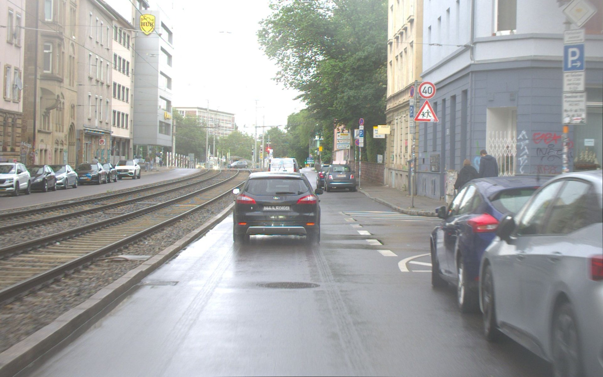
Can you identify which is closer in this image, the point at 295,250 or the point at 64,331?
the point at 64,331

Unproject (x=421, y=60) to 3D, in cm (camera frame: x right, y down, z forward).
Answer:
(613, -615, 5386)

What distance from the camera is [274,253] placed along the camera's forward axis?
20921 millimetres

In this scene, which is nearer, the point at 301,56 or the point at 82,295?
the point at 82,295

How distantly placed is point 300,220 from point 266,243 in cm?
80

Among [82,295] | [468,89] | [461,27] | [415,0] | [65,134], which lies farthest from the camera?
[65,134]

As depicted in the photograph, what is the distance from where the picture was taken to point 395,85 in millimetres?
65913

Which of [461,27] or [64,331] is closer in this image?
[64,331]

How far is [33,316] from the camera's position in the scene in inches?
434

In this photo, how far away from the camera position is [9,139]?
204 feet

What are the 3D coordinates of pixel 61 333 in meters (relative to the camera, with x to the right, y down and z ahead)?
(-2.13, 1.32, 9.64)

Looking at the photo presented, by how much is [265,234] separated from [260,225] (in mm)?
199

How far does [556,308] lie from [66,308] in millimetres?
5919

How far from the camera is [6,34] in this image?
60.1 m

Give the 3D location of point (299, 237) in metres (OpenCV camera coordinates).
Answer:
(0.00, 1.08, 21.96)

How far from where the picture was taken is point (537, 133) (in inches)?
1305

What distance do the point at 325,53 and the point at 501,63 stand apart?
4596cm

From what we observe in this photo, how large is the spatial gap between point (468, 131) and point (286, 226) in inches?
692

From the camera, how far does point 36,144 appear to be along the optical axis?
71.3 metres

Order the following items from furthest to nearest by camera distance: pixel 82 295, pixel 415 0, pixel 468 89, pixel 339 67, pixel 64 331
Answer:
pixel 339 67, pixel 415 0, pixel 468 89, pixel 82 295, pixel 64 331

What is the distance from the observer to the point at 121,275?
15.1 meters

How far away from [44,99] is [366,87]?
21.5 metres

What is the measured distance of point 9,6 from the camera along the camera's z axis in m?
61.0
